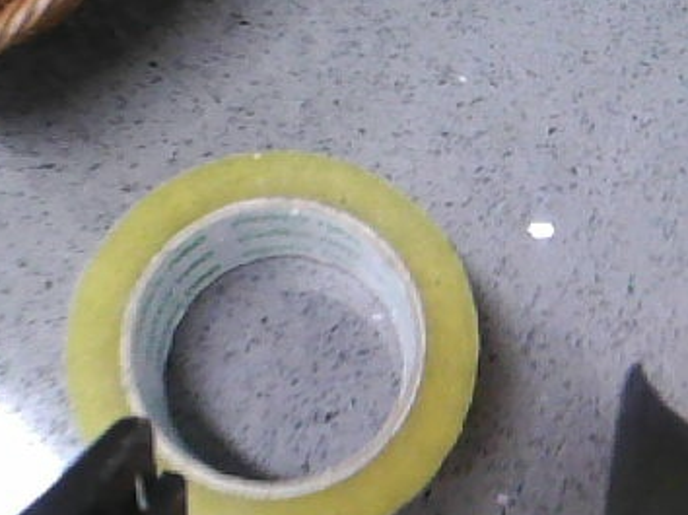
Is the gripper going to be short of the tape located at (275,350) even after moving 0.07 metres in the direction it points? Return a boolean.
True

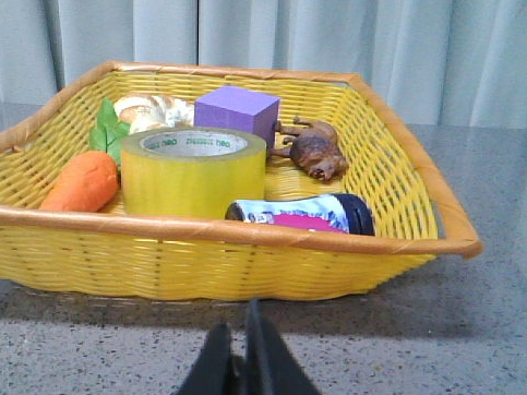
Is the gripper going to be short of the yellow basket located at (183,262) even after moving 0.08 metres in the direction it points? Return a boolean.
True

